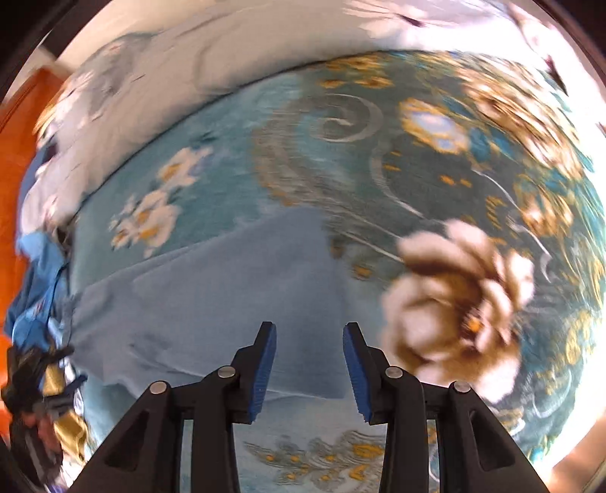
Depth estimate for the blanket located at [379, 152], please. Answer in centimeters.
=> 20.0 centimetres.
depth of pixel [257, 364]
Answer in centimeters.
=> 8.4 centimetres.
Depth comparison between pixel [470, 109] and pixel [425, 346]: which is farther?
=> Pixel [470, 109].
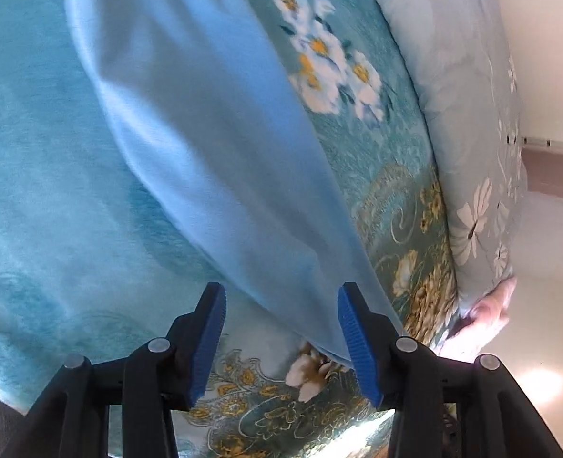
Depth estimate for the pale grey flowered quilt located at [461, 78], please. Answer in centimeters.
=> 40.9 centimetres.
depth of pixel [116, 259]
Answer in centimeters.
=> 20.2 centimetres.
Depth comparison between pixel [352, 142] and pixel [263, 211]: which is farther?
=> Pixel [352, 142].
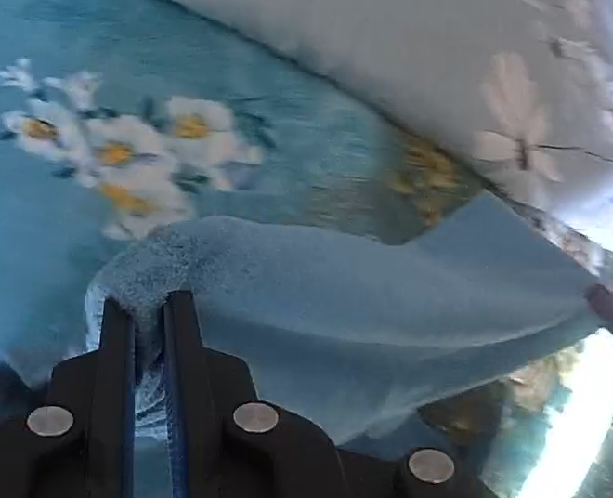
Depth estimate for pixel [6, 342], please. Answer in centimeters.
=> 34.6 centimetres.
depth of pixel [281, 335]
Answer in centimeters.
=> 16.2 centimetres.
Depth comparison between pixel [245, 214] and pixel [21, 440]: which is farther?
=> Pixel [245, 214].
